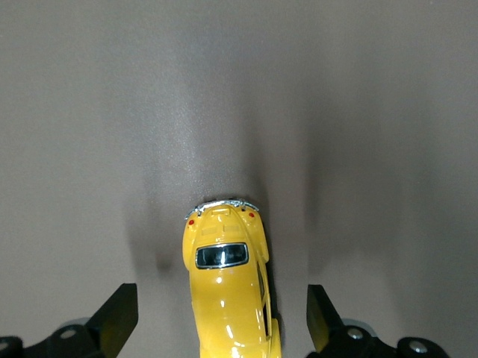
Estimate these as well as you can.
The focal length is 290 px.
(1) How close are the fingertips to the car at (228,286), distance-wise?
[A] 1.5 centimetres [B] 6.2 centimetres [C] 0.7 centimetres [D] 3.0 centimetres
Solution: D
